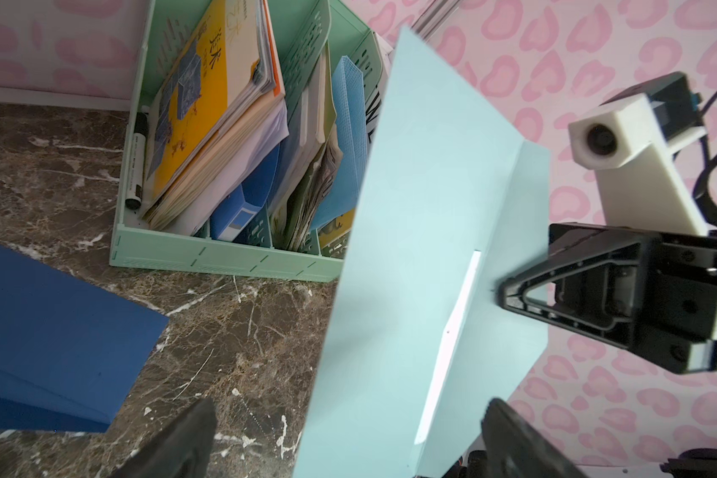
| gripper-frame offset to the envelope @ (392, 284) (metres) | right: 0.02, up: 0.02 and forward: 0.04 |
